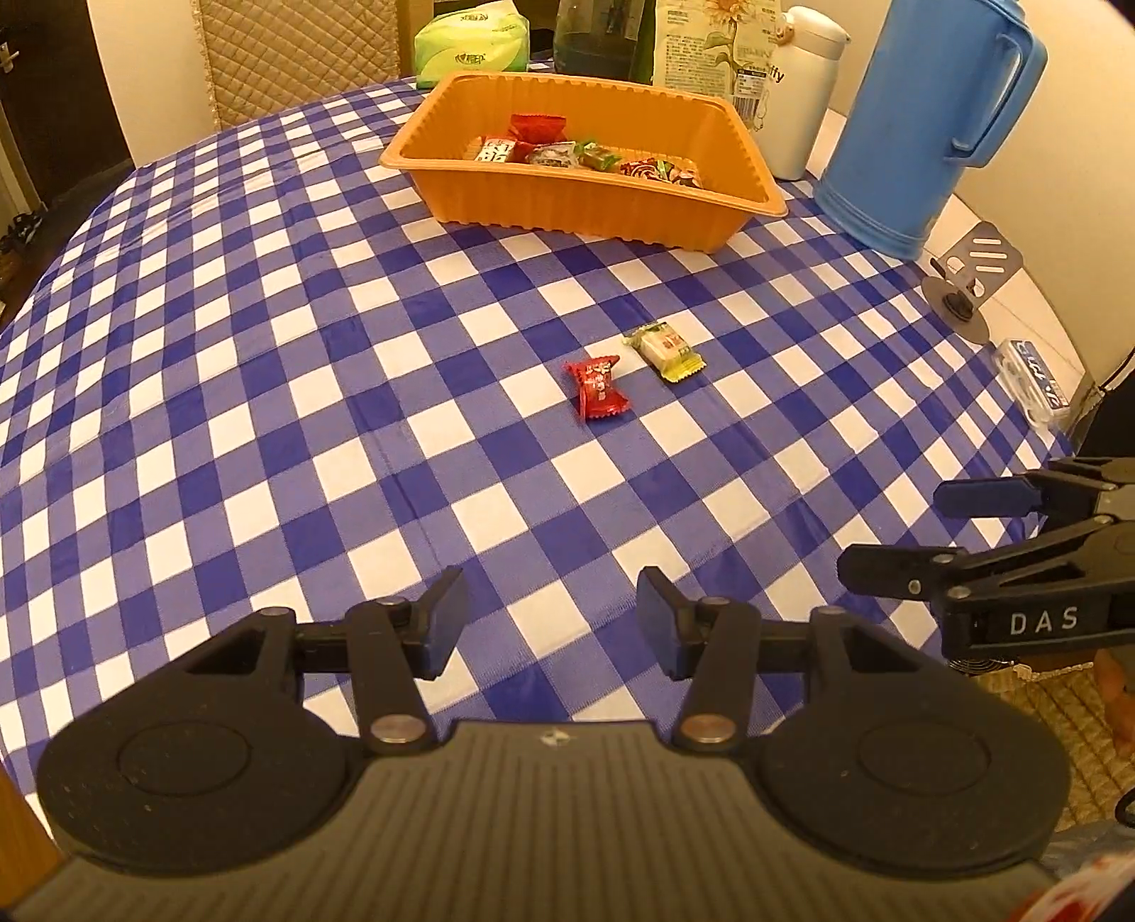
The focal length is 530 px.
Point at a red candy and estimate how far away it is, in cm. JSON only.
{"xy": [596, 389], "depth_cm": 26.9}
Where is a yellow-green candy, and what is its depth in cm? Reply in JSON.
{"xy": [665, 350], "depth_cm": 29.4}
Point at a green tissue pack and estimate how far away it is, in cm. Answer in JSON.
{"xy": [471, 42], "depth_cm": 46.4}
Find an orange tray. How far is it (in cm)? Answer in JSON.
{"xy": [567, 206], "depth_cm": 33.4}
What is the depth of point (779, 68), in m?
0.366
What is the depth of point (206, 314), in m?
0.300
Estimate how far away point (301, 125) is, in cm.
46.1
